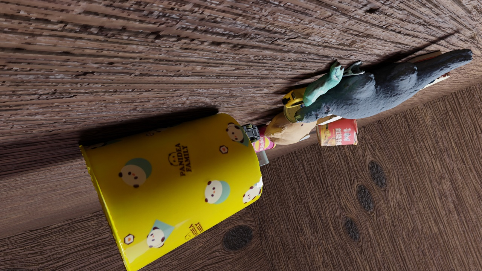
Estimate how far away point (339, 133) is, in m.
1.010
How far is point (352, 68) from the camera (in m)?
0.626
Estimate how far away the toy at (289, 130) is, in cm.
86.6
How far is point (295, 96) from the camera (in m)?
0.655
